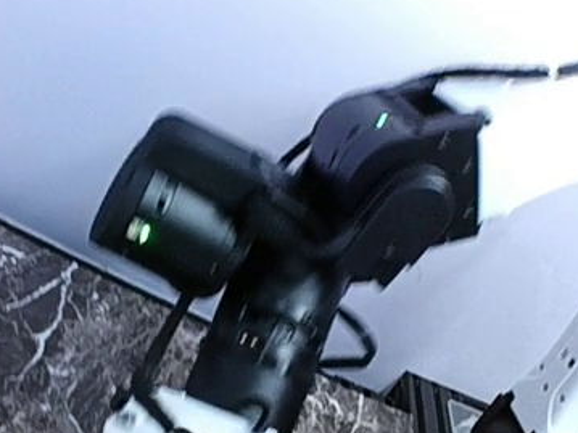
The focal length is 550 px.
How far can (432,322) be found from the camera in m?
0.638

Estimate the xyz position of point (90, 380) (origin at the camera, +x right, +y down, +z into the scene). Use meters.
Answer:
(-0.166, 0.141, 0.434)

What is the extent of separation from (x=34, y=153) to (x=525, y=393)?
57.1 centimetres

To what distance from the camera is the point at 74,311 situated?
0.495 m

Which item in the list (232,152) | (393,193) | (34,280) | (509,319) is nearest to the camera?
(393,193)

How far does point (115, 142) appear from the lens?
58.5 cm

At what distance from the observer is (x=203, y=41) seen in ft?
1.750

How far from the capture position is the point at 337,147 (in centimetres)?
24.3

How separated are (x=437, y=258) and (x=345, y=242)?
408mm

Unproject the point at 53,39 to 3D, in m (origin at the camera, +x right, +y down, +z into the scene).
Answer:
(-0.253, -0.197, 0.546)

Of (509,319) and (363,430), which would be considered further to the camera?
(509,319)

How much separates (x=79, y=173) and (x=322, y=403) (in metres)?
0.372

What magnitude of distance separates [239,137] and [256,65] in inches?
3.09

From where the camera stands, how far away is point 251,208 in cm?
23.4

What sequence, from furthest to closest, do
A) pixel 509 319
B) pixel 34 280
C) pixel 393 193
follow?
1. pixel 509 319
2. pixel 34 280
3. pixel 393 193

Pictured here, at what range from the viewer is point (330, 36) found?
52.0cm

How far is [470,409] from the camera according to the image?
644 millimetres

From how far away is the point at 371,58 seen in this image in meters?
0.525

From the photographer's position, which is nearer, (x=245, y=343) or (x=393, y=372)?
(x=245, y=343)

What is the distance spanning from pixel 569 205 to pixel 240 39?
397mm

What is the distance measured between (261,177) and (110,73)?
0.390 m

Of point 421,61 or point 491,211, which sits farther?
point 421,61

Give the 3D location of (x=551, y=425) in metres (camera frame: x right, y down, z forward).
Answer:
(0.205, 0.155, 0.371)
